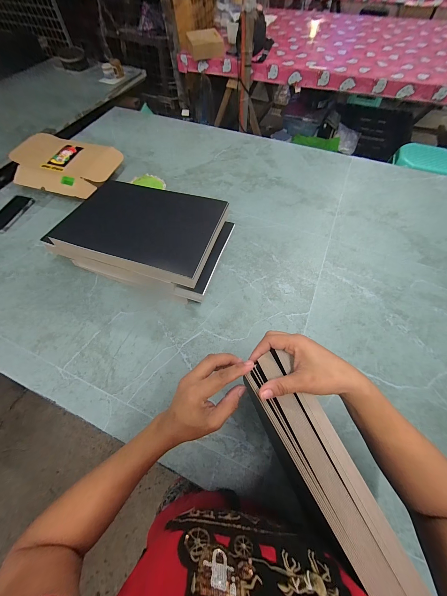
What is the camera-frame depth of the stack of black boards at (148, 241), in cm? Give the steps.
Edge pixels: (40, 238), (208, 284)
Physical span across the line of sight ≈ 49.2 cm
Span in the image = √((208 - 40)² + (284 - 238)²) = 174 px
Focal length ≈ 220 px
Distance from the camera = focal length · physical span / span in the image = 220 · 49.2 / 174 = 62.2 cm
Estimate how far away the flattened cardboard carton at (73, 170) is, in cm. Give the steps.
Edge pixels: (9, 154), (112, 175)
Physical span across the line of sight ≈ 39.4 cm
Span in the image = √((112 - 9)² + (175 - 154)²) = 105 px
Distance from the camera = focal length · physical span / span in the image = 220 · 39.4 / 105 = 82.6 cm
